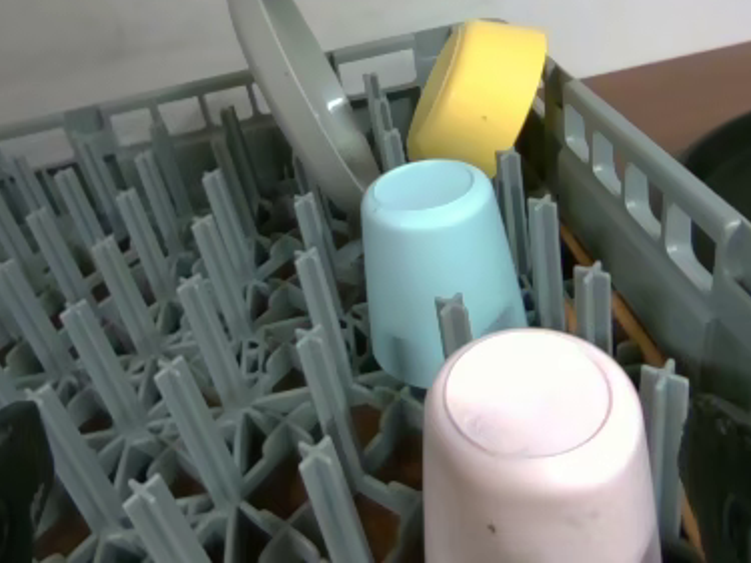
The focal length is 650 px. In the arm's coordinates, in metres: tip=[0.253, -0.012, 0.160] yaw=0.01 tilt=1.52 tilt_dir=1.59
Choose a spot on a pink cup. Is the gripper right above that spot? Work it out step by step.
Pink cup: at (535, 453)
Spot straight below the gripper: below the image
Offset right in the image: about 0.030 m
Offset up in the image: about 0.043 m
Image right, in the arm's axes = (cos(yaw), sin(yaw)) = (cos(0.01), sin(0.01)) = (1.000, 0.010)
Image up, in the arm's axes = (-sin(yaw), cos(yaw)) = (-0.010, 1.000)
Move = offset right * image right + offset up * image up = 0.030 * (1.000, 0.010) + 0.043 * (-0.010, 1.000) = (0.030, 0.043) m
Target = tip + move = (0.253, -0.012) + (0.030, 0.043) = (0.283, 0.031) m
Length of the move = sqrt(0.030^2 + 0.043^2) = 0.052 m
Lined up (within 0.02 m)? 0.052 >= 0.02, so no
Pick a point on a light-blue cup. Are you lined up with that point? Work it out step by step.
Light-blue cup: at (437, 253)
Spot straight below the gripper: below the image
Offset right in the image: about 0.014 m
Offset up in the image: about 0.153 m
Image right, in the arm's axes = (cos(yaw), sin(yaw)) = (cos(0.01), sin(0.01)) = (1.000, 0.010)
Image up, in the arm's axes = (-sin(yaw), cos(yaw)) = (-0.010, 1.000)
Move = offset right * image right + offset up * image up = 0.014 * (1.000, 0.010) + 0.153 * (-0.010, 1.000) = (0.012, 0.153) m
Target = tip + move = (0.253, -0.012) + (0.012, 0.153) = (0.265, 0.141) m
Length of the move = sqrt(0.012^2 + 0.153^2) = 0.153 m
Lined up (within 0.02 m)? 0.153 >= 0.02, so no
